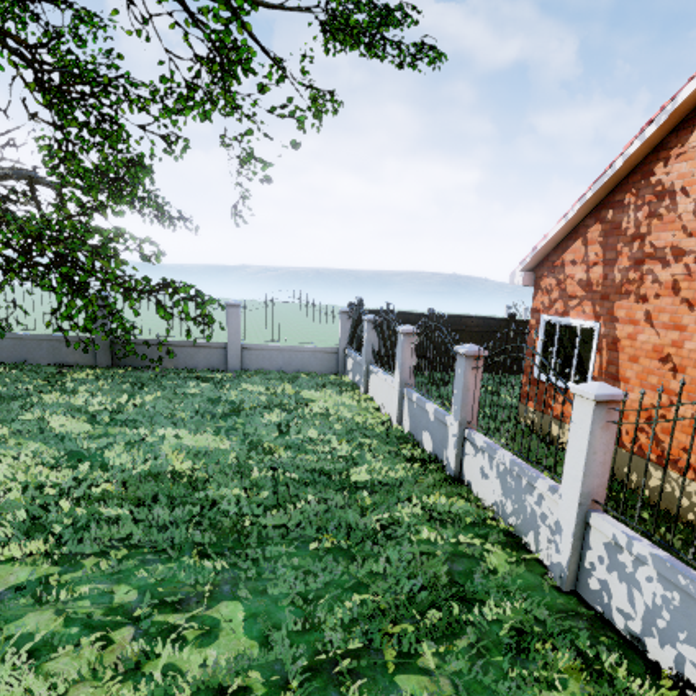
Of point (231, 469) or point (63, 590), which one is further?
point (231, 469)

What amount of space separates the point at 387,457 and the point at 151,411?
19.0 feet

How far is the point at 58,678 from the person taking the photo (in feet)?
13.5

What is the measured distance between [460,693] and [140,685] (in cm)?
258

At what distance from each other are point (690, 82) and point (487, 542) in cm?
712

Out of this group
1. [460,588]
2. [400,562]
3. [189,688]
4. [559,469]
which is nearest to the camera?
[189,688]

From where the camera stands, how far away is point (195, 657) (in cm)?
438

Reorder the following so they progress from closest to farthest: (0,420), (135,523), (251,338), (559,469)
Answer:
1. (135,523)
2. (559,469)
3. (0,420)
4. (251,338)

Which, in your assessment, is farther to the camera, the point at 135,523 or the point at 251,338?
the point at 251,338

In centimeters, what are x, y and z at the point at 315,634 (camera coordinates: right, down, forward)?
(-31, 273, 473)

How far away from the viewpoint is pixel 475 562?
6.04 m

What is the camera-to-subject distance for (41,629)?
4841mm

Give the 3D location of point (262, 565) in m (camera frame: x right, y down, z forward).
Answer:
(-0.96, 2.54, 5.93)

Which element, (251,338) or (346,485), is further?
(251,338)

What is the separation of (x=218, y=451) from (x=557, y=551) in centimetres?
615

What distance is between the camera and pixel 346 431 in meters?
11.2

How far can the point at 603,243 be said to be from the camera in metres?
9.46

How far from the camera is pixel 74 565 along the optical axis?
5.94 meters

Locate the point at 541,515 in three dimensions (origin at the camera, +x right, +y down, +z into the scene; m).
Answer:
(2.45, 2.13, 6.17)

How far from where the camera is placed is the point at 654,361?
7994 mm

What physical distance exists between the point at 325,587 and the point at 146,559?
2.12m

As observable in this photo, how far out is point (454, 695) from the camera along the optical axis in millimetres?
3796

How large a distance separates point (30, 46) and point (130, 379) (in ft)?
32.3
